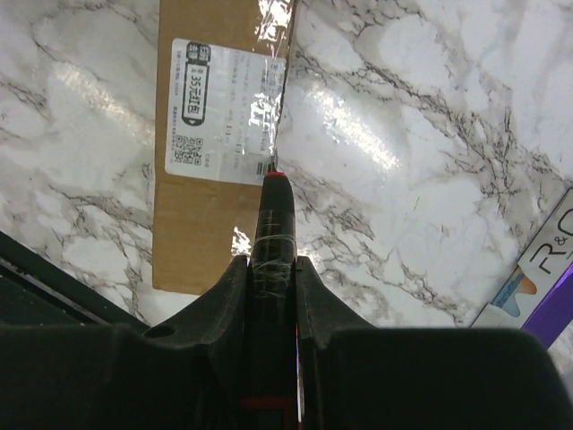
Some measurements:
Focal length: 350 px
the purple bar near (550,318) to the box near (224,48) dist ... 34.3 cm
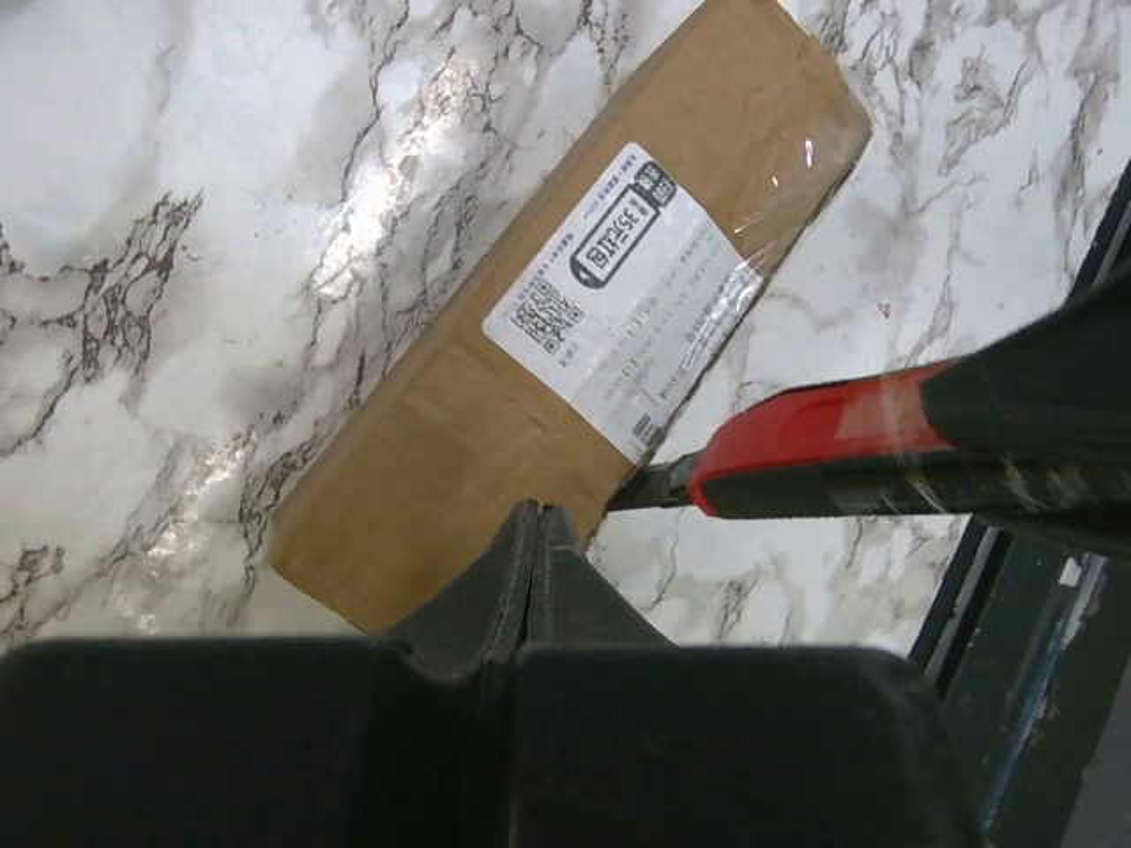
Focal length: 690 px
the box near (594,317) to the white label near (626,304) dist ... 1.1 cm
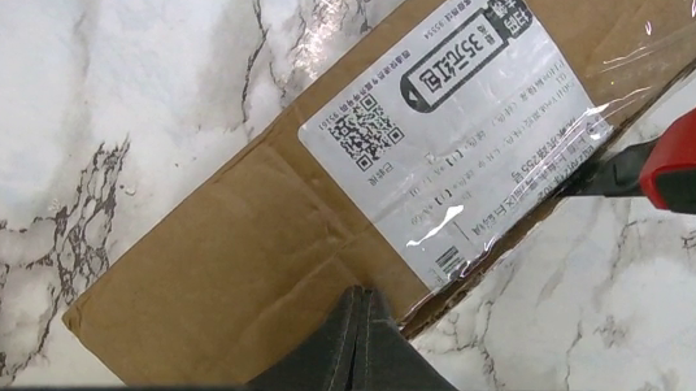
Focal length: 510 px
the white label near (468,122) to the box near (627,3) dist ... 6.1 cm
